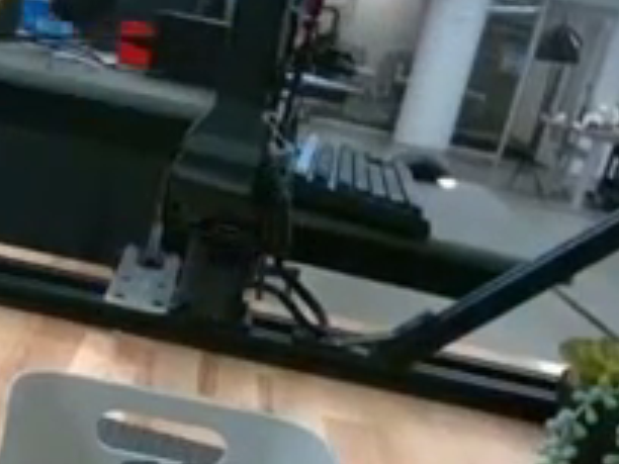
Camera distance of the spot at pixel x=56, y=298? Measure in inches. 30.8
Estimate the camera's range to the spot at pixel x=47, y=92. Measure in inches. 42.7
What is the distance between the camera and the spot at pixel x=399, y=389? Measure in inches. 32.2
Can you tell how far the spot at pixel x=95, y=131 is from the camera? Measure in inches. 42.5
